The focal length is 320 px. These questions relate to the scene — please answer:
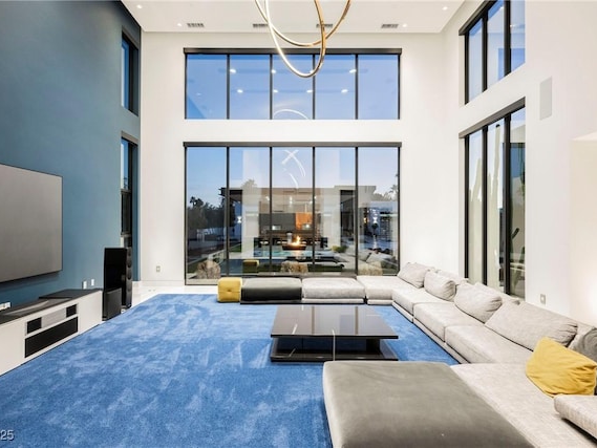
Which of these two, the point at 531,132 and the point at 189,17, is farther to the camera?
the point at 189,17

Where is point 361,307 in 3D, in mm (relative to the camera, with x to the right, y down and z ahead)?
(865, 1160, 4453)

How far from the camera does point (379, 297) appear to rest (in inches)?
219

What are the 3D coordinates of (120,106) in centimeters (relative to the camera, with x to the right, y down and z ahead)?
(-347, -229, 614)

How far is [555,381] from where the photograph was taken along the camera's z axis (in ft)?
6.81

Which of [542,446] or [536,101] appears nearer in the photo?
[542,446]

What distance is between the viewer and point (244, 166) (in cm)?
729

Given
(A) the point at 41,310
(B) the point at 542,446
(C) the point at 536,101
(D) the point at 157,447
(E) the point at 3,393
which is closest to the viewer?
(B) the point at 542,446

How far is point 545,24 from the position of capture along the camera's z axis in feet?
13.8

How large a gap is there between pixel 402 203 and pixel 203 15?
5677 millimetres

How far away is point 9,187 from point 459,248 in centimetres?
719

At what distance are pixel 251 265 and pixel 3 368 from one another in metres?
4.80

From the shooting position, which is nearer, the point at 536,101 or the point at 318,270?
the point at 536,101

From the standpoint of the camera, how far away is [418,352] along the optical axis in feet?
11.7

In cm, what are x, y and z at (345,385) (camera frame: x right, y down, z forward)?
(30, 103, 204)

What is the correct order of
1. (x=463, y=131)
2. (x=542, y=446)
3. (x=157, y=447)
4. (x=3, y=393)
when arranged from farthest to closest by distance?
(x=463, y=131)
(x=3, y=393)
(x=157, y=447)
(x=542, y=446)

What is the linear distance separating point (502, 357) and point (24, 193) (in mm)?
5255

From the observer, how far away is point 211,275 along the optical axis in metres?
7.37

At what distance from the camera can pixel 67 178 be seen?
4.63 metres

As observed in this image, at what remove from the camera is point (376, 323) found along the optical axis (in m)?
3.67

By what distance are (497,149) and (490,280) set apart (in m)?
2.26

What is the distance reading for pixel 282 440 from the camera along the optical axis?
2084 mm

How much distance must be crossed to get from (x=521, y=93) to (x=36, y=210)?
6.74m
